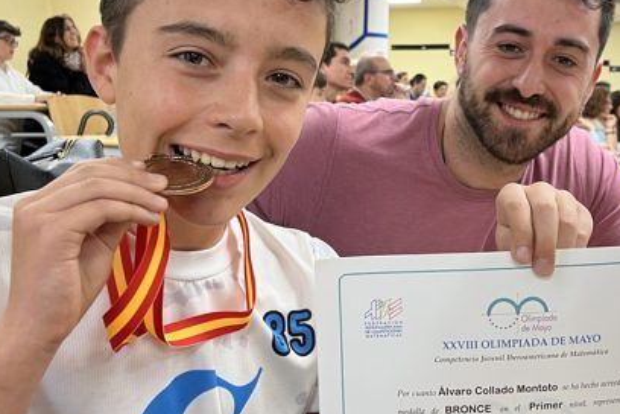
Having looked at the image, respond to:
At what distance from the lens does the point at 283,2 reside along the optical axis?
2.92 feet

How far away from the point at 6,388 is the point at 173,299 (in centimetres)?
29

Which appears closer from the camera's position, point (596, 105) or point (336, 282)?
point (336, 282)

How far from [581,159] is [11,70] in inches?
240

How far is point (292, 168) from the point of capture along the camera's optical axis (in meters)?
1.62

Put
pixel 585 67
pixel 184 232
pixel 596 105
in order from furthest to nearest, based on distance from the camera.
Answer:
pixel 596 105, pixel 585 67, pixel 184 232

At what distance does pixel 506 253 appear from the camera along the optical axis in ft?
2.54

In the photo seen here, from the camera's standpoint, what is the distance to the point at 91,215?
68 cm

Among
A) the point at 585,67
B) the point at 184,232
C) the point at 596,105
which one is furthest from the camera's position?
the point at 596,105

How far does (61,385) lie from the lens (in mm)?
814

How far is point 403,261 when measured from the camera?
77 cm

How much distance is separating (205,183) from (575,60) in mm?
1044

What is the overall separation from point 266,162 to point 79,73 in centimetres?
670

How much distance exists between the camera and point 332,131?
66.3 inches

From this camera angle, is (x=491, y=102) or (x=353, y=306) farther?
(x=491, y=102)

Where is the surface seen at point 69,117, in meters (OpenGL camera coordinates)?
(-1.66, 0.62, -5.34)

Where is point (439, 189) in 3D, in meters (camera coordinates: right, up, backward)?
(0.29, 0.04, -1.63)

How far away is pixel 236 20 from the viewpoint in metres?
0.86

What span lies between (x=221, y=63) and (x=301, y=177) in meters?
0.77

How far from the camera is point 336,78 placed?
674 cm

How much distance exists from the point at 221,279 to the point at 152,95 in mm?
257

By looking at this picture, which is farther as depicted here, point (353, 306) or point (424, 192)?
point (424, 192)

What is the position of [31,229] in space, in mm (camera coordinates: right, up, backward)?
(-242, -20, -672)
